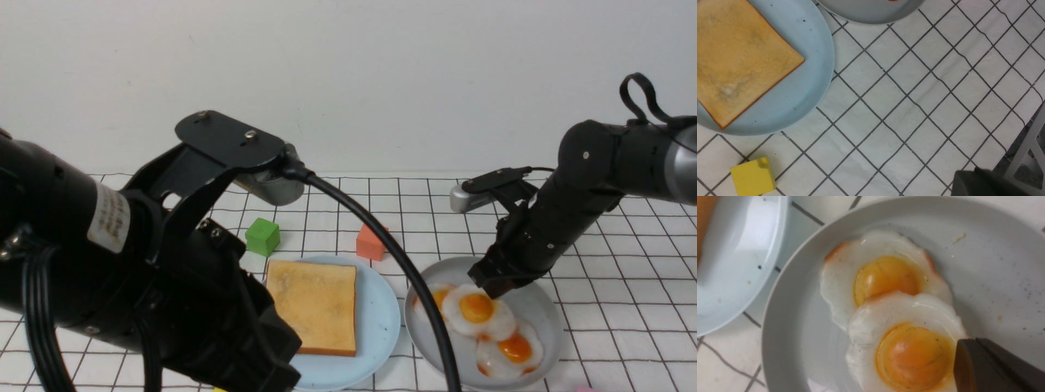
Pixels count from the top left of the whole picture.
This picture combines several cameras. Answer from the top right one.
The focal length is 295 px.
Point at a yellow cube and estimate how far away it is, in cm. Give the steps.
Pixel: (752, 178)
Endpoints: (748, 161), (759, 195)
Span in the image = sqrt((759 - 748)**2 + (195 - 161)**2) = 36 px
Real span ~ 3.5 cm
Distance = focal length * real span / span in the image = 295 * 3.5 / 36 = 28.7 cm
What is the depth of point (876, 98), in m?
0.371
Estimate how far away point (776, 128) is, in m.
0.329
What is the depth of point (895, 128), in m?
0.371
